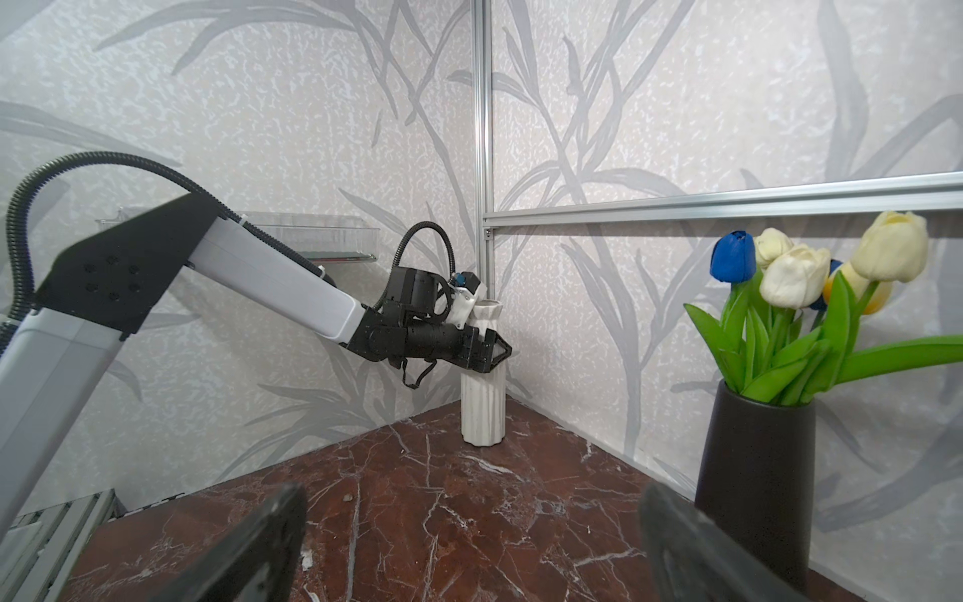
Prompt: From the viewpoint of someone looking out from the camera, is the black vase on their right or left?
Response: right

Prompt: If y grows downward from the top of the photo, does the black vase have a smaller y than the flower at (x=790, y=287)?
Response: no

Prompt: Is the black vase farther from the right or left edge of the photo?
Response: left

